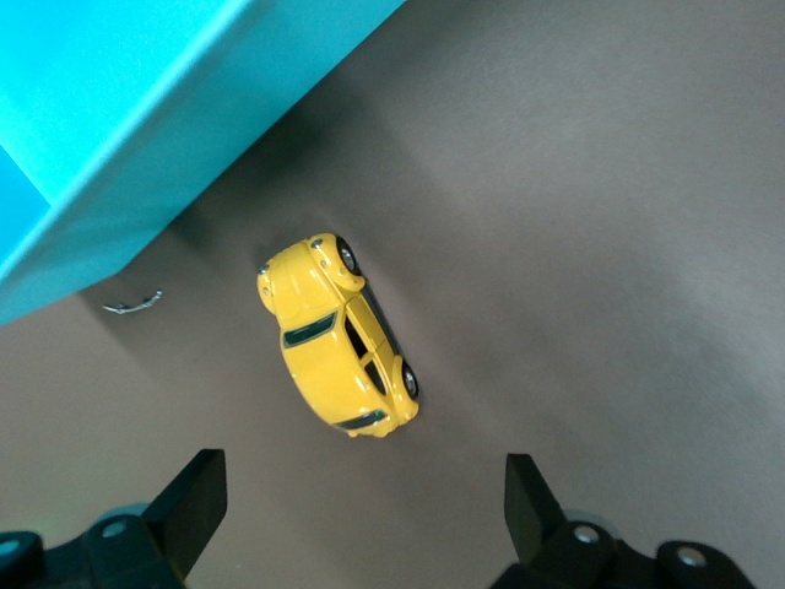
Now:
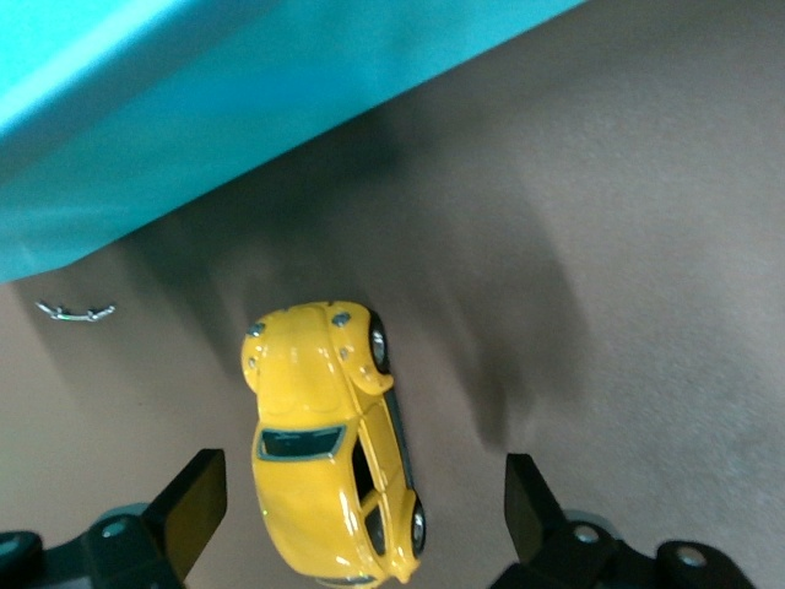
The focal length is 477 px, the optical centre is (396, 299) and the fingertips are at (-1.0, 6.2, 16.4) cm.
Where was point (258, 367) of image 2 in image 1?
[270, 292]
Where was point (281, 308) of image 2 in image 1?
[277, 252]
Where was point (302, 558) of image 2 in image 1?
[328, 406]
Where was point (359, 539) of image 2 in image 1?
[364, 381]
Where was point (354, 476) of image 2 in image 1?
[350, 340]
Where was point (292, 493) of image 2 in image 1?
[311, 361]
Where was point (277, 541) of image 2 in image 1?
[309, 399]
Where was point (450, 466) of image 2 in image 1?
[426, 341]
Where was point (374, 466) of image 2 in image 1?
[363, 335]
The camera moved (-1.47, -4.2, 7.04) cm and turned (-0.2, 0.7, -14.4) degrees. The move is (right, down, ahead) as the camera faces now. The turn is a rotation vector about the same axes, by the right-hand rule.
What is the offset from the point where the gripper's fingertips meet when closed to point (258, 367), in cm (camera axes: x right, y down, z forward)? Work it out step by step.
In image 1: (270, 292)
Lens distortion: small
Corrected for the turn = (270, 292) rotated by (0.2, -0.7, 14.4) degrees = (270, 258)
Disparity in y = 258 − 367 = -109 px
Pixels from centre = 258 − 299 = -41 px
Depth = (focal length × move down − pixels from centre × move ahead) / disparity = (477 × (-4.2) − (-41) × 7.04) / (-109) = (-2003.4 − (-288.64)) / (-109) = -1714.76 / (-109) = 15.7 cm
Right of the camera = (x − centre x) × depth / focal length = (258 − 396) × 15.7 / 477 = -4.5 cm
Down from the camera = (y − centre y) × depth / focal length = (367 − 299) × 15.7 / 477 = 2.2 cm
Offset = (right, down, depth) − fingertips = (-4.5, 2.2, 15.7) − (-1.0, 6.2, 16.4) = (-3.5, -4.0, -0.7) cm
Is that point where the fingertips would close? no
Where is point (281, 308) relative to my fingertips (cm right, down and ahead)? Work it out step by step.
In image 1: (277, 252)
Lens distortion: small
Corrected for the turn = (277, 252) rotated by (0.2, -0.7, 14.4) degrees = (287, 221)
Disparity in y = 221 − 308 = -87 px
Pixels from centre = 221 − 299 = -78 px
Depth = (focal length × move down − pixels from centre × move ahead) / disparity = (477 × (-4.2) − (-78) × 7.04) / (-87) = (-2003.4 − (-549.12)) / (-87) = -1454.28 / (-87) = 16.7 cm
Right of the camera = (x − centre x) × depth / focal length = (281 − 396) × 16.7 / 477 = -4.0 cm
Down from the camera = (y − centre y) × depth / focal length = (308 − 299) × 16.7 / 477 = 0.3 cm
Offset = (right, down, depth) − fingertips = (-4.0, 0.3, 16.7) − (-1.0, 6.2, 16.4) = (-3.0, -5.9, 0.3) cm
Is that point where the fingertips would close? no
